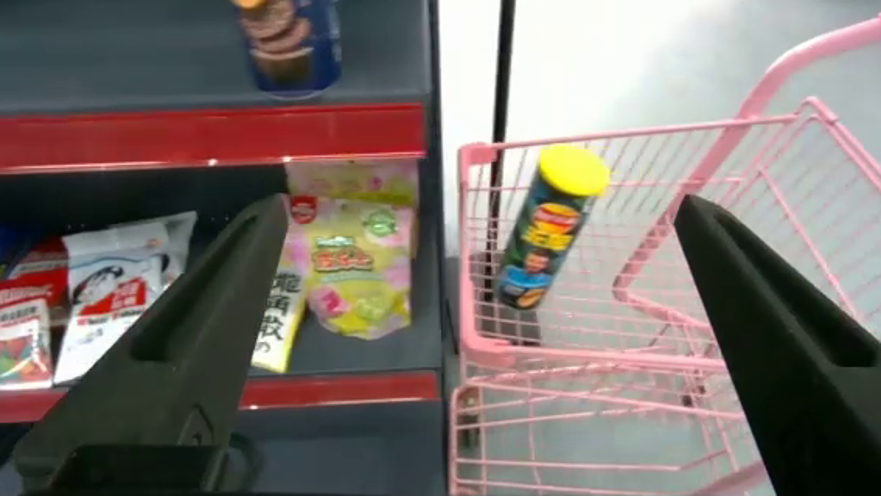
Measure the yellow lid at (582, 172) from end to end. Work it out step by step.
Real size: about 6.8 cm
Edge pixels: (540, 162), (609, 179)
Size in the image = sqrt((609 - 540)^2 + (179 - 162)^2) = 71 px
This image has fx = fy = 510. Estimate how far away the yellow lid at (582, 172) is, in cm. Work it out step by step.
Distance = focal length * real size / size in the image = 510 * 6.8 / 71 = 48.8 cm
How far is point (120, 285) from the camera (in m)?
0.718
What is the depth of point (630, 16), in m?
2.460
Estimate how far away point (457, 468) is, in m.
0.993
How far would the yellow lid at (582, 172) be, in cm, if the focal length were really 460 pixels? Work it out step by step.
Distance = focal length * real size / size in the image = 460 * 6.8 / 71 = 44.1 cm
